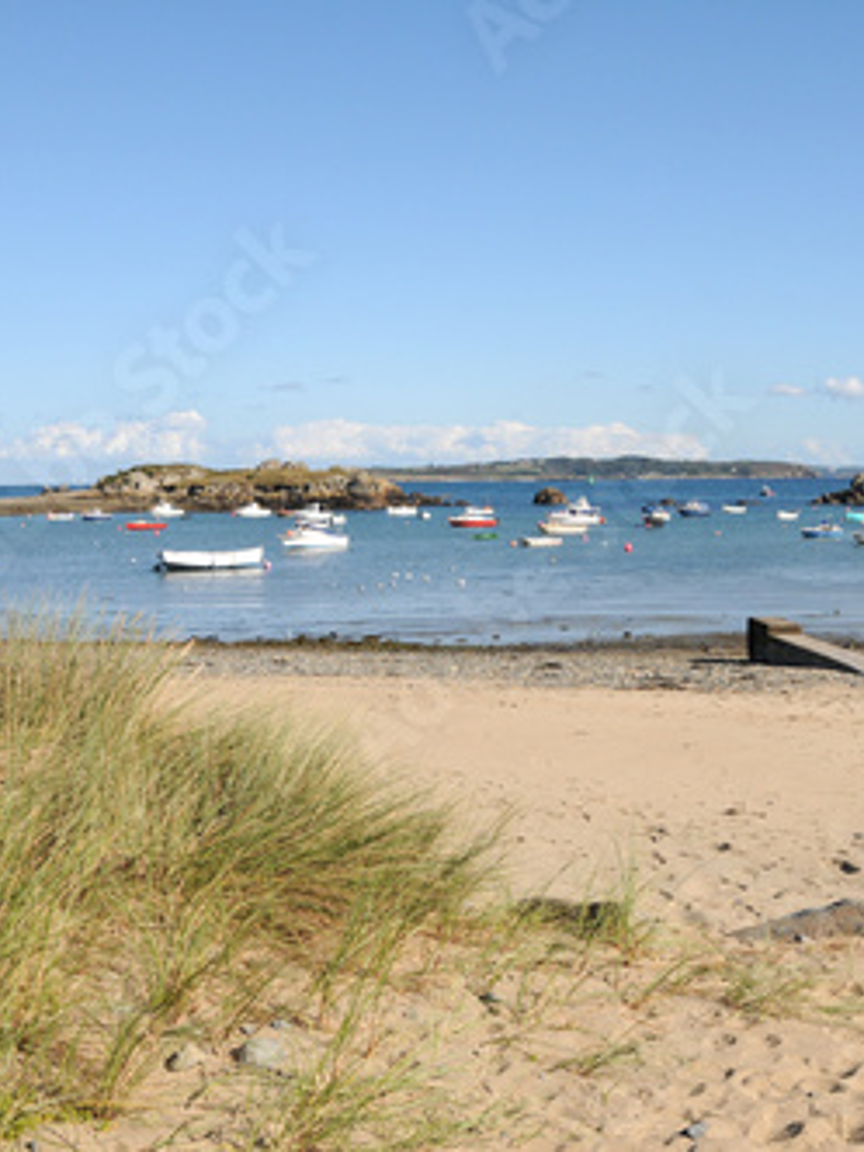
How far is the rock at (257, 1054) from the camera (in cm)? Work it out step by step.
Opposite edges: (234, 1054), (286, 1054)
Real span ≈ 17.7 cm
Span in the image = 286 - 234 = 52 px
Focal length ≈ 1250 px
Distance from the camera = focal length * real span / span in the image = 1250 * 17.7 / 52 = 425.5 cm
